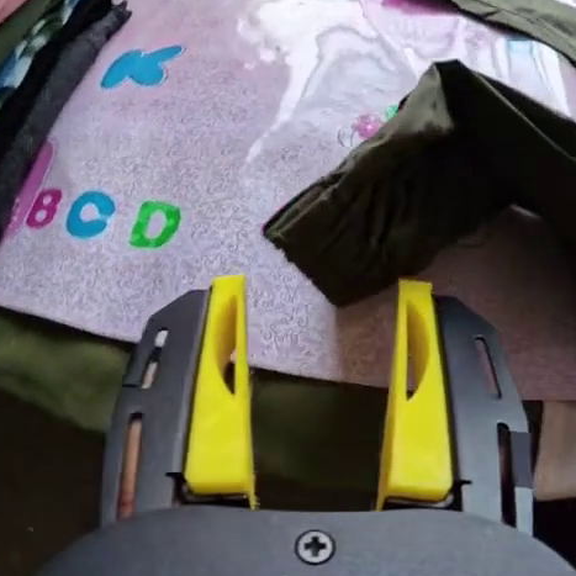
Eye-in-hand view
Would the surface at column 343, row 475 be farther from the viewpoint than the surface at column 164, row 560? Write 1 for yes and 0 for no. -> 1
Estimate the camera's range to the surface at column 61, row 416. (in m) -> 0.217
Is the surface at column 62, row 368 at less than 0.1 m from the camera? Write 1 for yes and 0 for no. -> 0
Is the camera closer to the surface at column 40, row 51 than to the surface at column 572, row 390? Write 1 for yes and 0 for no. -> 0
From the camera, how far is the surface at column 279, row 69 (m)? -> 0.309
